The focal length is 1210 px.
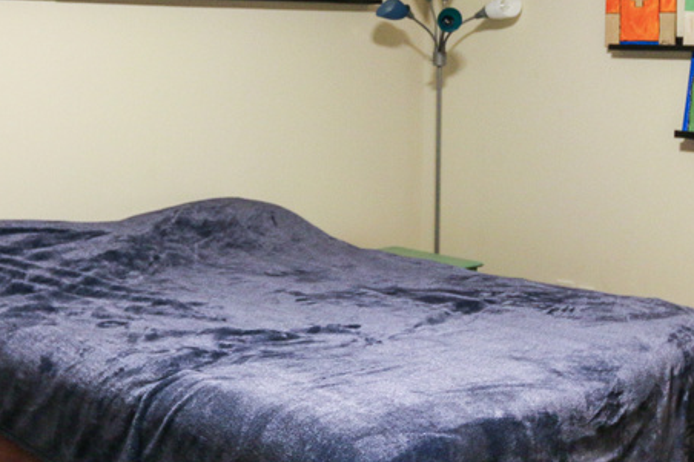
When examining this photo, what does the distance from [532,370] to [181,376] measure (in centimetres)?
71

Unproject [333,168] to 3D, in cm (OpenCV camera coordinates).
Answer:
(-5, -24, 461)

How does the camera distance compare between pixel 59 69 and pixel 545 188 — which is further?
pixel 545 188

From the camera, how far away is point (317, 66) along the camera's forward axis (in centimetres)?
449

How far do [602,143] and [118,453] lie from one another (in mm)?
2558

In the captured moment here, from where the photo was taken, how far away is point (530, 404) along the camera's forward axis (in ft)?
7.60

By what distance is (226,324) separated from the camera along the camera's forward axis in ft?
9.36

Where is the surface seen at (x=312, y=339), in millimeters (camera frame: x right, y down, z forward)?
(-78, 244, 2713)

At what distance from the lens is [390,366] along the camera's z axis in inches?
98.0

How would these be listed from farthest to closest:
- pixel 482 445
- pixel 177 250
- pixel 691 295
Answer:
pixel 691 295 > pixel 177 250 > pixel 482 445

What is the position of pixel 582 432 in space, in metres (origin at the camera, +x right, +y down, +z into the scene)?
(0.46, 0.39, 2.37)

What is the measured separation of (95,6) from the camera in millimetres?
3806

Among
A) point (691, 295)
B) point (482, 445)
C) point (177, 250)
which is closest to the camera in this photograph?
point (482, 445)

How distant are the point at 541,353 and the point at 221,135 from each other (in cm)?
190

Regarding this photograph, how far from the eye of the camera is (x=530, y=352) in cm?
262

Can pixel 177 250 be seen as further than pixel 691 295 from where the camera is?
No

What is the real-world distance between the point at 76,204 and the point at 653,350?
1970 millimetres

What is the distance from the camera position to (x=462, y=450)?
84.4 inches

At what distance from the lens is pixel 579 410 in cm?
238

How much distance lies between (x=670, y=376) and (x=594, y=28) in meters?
2.06

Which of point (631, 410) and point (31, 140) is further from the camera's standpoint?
point (31, 140)

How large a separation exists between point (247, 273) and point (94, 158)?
2.40 ft

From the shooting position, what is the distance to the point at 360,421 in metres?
2.13
